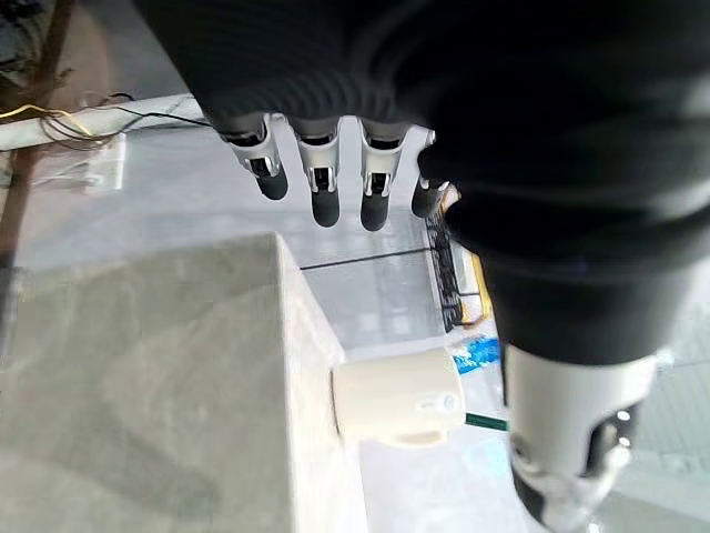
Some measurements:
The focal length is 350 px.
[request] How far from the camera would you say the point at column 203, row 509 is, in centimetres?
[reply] 16.0 centimetres from the camera.
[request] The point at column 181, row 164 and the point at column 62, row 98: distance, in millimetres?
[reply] Somewhere around 374 millimetres.
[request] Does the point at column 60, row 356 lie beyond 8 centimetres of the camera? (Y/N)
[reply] Y
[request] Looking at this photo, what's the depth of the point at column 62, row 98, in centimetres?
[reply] I'd estimate 85.9 centimetres.
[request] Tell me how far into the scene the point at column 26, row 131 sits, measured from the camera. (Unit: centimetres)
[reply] The camera is 78.2 centimetres from the point at column 26, row 131.
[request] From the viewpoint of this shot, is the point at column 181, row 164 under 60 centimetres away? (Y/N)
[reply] N
